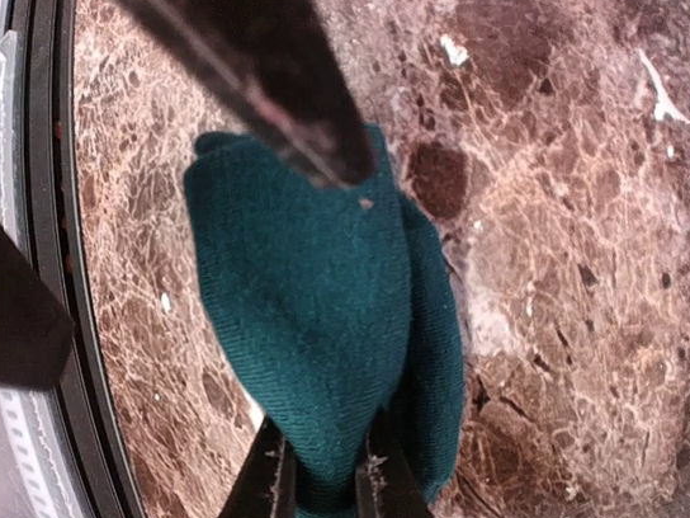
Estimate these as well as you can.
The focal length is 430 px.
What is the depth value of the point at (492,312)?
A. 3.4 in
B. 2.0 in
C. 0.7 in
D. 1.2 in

A

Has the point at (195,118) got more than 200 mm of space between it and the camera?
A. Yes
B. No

B

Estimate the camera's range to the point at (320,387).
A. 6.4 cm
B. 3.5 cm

A

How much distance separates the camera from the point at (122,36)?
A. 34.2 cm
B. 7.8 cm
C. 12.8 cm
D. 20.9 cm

C

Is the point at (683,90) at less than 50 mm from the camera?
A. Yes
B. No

B

